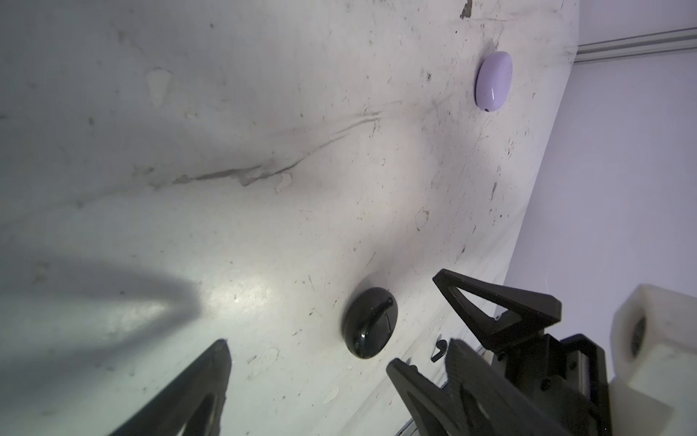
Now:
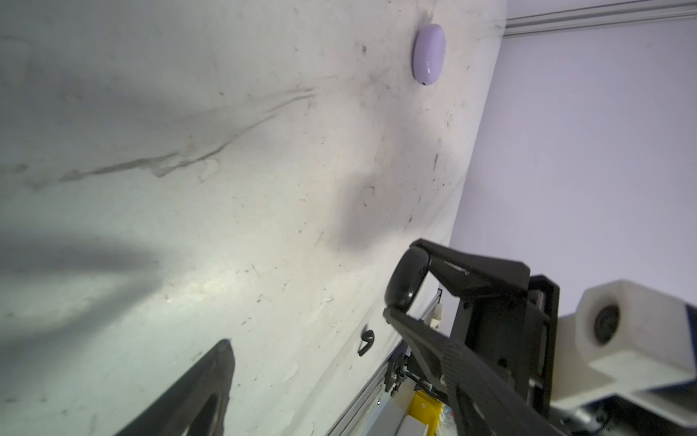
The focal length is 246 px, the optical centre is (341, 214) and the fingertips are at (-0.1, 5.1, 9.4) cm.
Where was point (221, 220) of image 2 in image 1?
[288, 230]
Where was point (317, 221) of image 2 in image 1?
[371, 240]
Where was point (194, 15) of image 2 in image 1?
[287, 48]
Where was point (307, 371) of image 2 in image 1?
[347, 397]
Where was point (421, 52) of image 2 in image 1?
[486, 79]
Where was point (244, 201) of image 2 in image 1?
[309, 214]
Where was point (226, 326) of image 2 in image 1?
[279, 335]
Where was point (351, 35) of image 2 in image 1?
[418, 63]
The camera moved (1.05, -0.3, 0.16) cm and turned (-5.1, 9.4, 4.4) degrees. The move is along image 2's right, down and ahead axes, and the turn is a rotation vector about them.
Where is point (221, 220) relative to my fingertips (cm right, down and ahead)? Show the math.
In image 1: (288, 230)
Lens distortion: small
With the camera's turn undone = (288, 230) rotated by (5.1, -9.4, -4.4) degrees = (245, 214)
Shift in x = 245 - 221 = 24 px
Pixels from centre = 245 - 341 = -96 px
Depth = (focal length * move right - pixels from centre * move ahead) / shift = (246 * 1.05 - (-96) * 0.16) / 24 = (258.3 - (-15.36)) / 24 = 273.66 / 24 = 11.4 cm
Right of the camera = (x - centre x) * depth / focal length = (221 - 341) * 11.4 / 246 = -5.6 cm
Down from the camera = (y - centre y) * depth / focal length = (220 - 214) * 11.4 / 246 = 0.3 cm
From the fingertips = (right, down, depth) - fingertips = (-5.6, 0.3, 11.4) - (-0.1, 5.1, 9.4) = (-5.5, -4.8, 2.0) cm
Would the fingertips close on that exact spot? no
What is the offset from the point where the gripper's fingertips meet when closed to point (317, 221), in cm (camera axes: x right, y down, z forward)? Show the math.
In image 1: (371, 240)
Lens distortion: small
With the camera's turn undone = (371, 240) rotated by (5.1, -9.4, -4.4) degrees = (331, 217)
Shift in x = 331 - 317 = 14 px
Pixels from centre = 331 - 341 = -10 px
Depth = (focal length * move right - pixels from centre * move ahead) / shift = (246 * 1.05 - (-10) * 0.16) / 14 = (258.3 - (-1.6)) / 14 = 259.9 / 14 = 18.6 cm
Right of the camera ~ -1.9 cm
Down from the camera ~ 0.4 cm
From the fingertips = (right, down, depth) - fingertips = (-1.9, 0.4, 18.6) - (-0.1, 5.1, 9.4) = (-1.8, -4.7, 9.2) cm
Would the fingertips close on that exact spot? no
